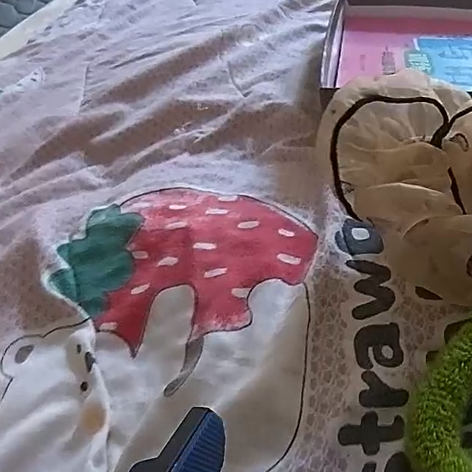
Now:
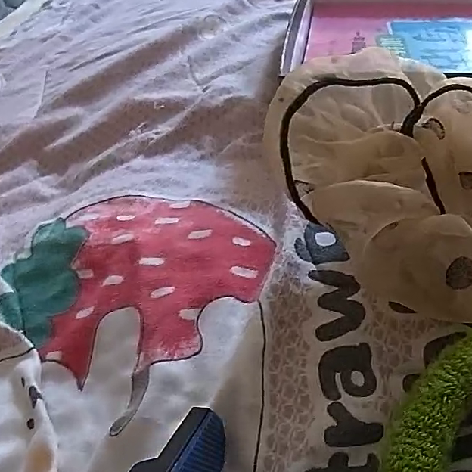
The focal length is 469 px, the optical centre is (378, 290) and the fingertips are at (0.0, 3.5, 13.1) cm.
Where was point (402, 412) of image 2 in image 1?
[426, 377]
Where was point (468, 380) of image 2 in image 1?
out of view
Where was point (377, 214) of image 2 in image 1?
[409, 213]
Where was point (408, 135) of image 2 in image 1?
[438, 146]
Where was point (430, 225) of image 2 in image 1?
[454, 223]
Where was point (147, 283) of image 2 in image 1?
[201, 264]
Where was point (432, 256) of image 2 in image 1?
[454, 252]
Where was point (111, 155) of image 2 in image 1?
[157, 150]
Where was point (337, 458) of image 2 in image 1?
[369, 417]
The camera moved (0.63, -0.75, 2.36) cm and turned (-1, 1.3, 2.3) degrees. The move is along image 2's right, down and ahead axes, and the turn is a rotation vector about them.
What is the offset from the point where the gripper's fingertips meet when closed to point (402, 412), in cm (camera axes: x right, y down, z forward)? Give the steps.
Same point in image 1: (426, 377)
Lens distortion: small
Without the rotation = (426, 377) rotated by (1, -1.3, -2.3) degrees = (418, 367)
Shift in y = 367 - 412 = -45 px
Pixels from centre = 367 - 290 = 77 px
Depth = (focal length × move down - pixels from centre × move ahead) / shift = (469 × (-0.75) - 77 × 2.36) / (-45) = (-351.75 - 181.72) / (-45) = -533.47 / (-45) = 11.9 cm
Right of the camera = (x - centre x) × depth / focal length = (402 - 378) × 11.9 / 469 = 0.6 cm
Down from the camera = (y - centre y) × depth / focal length = (412 - 290) × 11.9 / 469 = 3.1 cm
Offset = (right, down, depth) - fingertips = (0.6, 3.1, 11.9) - (0.0, 3.5, 13.1) = (0.6, -0.4, -1.2) cm
If I closed now, would that point be between the fingertips? yes
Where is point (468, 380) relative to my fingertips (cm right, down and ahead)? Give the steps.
Same point in image 1: out of view, so can't triangulate
Depth by eye ≈ 11.1 cm
Right of the camera = (x - centre x) × depth / focal length = (468 - 378) × 11.1 / 469 = 2.1 cm
Down from the camera = (y - centre y) × depth / focal length = (380 - 290) × 11.1 / 469 = 2.1 cm
Offset = (right, down, depth) - fingertips = (2.1, 2.1, 11.1) - (0.0, 3.5, 13.1) = (2.1, -1.4, -2.0) cm
If I closed now, would that point be between the fingertips? maybe
